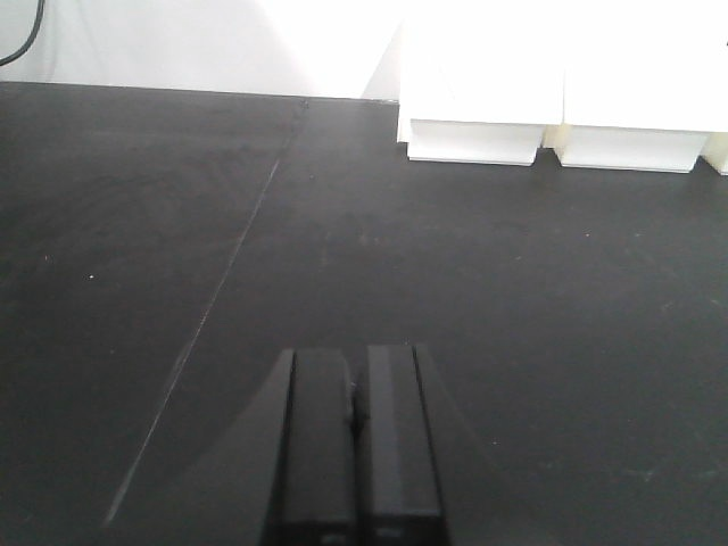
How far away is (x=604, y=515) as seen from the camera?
25.9cm

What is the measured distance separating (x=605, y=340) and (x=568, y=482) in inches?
4.61

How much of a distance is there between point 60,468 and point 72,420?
0.096ft

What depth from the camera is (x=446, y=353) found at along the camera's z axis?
0.345m

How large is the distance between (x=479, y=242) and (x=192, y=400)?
0.837ft

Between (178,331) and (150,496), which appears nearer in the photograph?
(150,496)

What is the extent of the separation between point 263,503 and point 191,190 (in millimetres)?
481

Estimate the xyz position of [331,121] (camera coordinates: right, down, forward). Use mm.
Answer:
(-26, -154, 689)

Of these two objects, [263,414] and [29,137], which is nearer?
[263,414]

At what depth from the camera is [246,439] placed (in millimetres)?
84

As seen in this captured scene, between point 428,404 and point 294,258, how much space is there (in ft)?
1.117

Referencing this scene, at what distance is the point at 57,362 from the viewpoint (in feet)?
1.088

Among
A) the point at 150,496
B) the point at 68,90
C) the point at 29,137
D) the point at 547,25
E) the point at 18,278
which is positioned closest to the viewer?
the point at 150,496

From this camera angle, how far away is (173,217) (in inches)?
18.78

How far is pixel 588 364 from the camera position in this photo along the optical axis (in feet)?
1.119

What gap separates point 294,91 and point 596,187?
16.53 inches

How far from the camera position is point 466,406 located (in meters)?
0.310

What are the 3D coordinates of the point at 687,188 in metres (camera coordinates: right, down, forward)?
(0.322, -0.057, 0.548)

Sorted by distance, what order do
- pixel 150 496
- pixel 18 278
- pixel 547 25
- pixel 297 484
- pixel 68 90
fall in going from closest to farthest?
pixel 297 484
pixel 150 496
pixel 18 278
pixel 547 25
pixel 68 90

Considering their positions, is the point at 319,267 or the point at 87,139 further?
the point at 87,139

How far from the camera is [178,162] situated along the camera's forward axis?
1.889ft

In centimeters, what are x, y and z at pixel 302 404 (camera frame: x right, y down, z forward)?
(-0.9, 2.7, 9.5)

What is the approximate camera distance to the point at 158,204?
49.9cm
